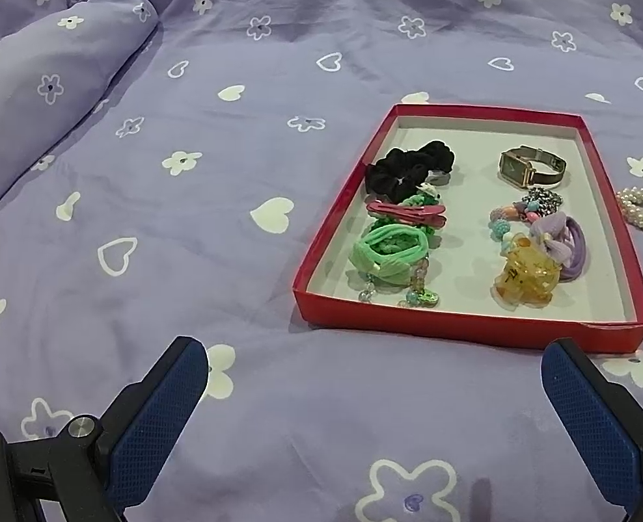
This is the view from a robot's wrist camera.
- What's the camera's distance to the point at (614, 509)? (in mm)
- The distance between the lens and the point at (614, 509) is 115 mm.
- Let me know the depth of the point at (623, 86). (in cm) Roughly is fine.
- The point at (623, 86) is at a depth of 42 cm.
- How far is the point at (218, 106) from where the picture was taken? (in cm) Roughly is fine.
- From where the picture was taken, the point at (218, 106) is about 48 cm away.
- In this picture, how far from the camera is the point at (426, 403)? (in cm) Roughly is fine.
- Along the camera's viewing axis, the point at (426, 403) is 18 cm out.
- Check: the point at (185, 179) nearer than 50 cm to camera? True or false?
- True
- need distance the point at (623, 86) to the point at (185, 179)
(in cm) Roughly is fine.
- The real-world distance between the point at (623, 86) and the point at (185, 179) is approximately 59 cm.
